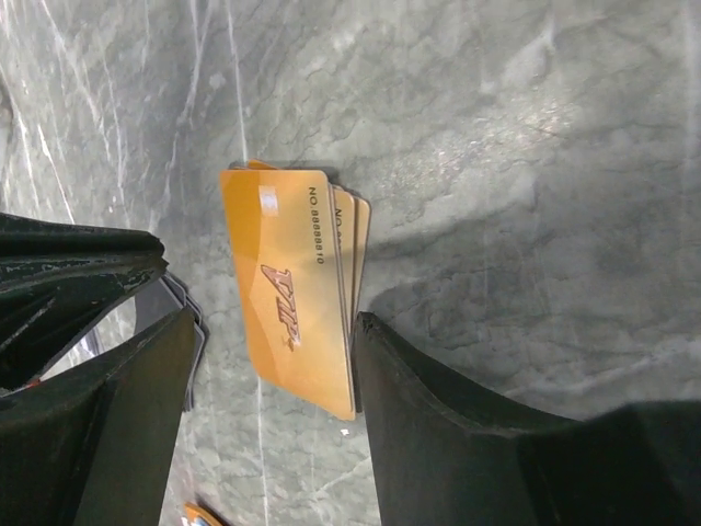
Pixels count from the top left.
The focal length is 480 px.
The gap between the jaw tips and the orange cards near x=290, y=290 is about 22mm.
